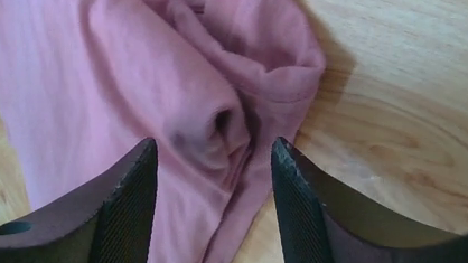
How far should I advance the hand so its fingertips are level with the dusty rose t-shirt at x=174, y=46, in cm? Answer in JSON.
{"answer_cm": 4.0}
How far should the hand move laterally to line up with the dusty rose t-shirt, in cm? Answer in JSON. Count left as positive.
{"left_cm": 1.6}
